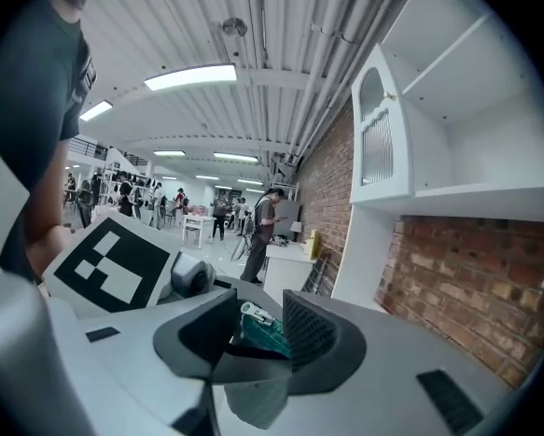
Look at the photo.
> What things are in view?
In view are a black gripper, a teal and white item, a black-and-white square marker, a white cabinet, a brick wall, ceiling lights and several people.
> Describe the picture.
A wide-angle view shows a dark gripper at a teal and white item, with a white cabinet on a brick wall to the right and people in a large, bright room behind.
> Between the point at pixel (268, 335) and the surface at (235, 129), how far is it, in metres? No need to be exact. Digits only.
3.6
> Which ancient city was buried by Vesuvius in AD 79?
Pompeii was buried by the eruption of Mount Vesuvius in AD 79.
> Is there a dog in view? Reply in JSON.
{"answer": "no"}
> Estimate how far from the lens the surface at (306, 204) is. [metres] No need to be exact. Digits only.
2.6
